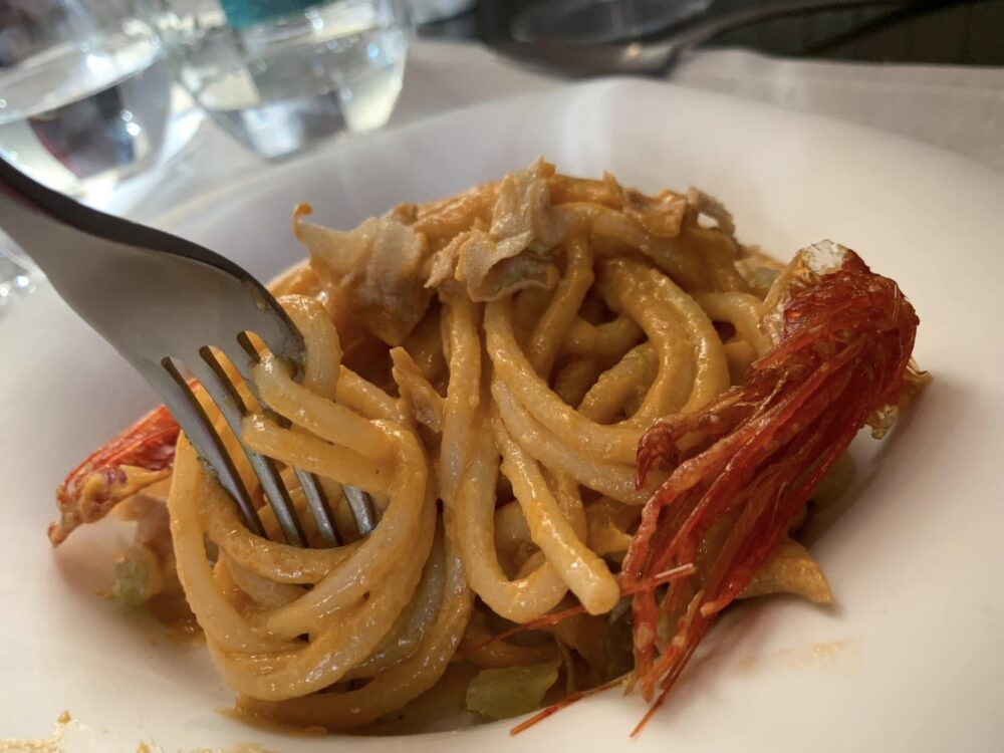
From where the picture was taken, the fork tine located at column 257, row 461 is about 0.240 m away.
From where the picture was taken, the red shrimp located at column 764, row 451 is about 0.215 m away.
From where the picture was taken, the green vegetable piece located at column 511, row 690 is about 0.242 m away.
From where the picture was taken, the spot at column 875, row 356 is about 0.222 m away.
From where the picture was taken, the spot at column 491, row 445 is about 0.248 m away.
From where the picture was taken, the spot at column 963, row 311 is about 0.234 m away.
